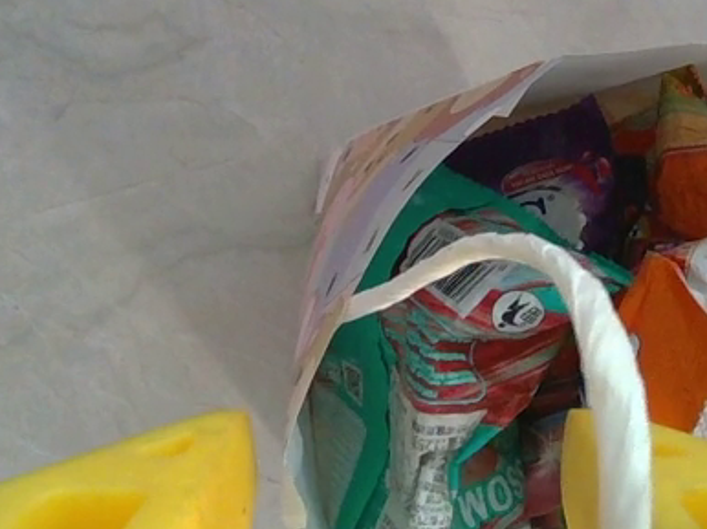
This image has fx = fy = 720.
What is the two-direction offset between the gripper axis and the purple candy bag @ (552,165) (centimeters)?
4.7cm to the right / 2.6cm down
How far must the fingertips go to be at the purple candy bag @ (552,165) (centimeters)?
15.2cm
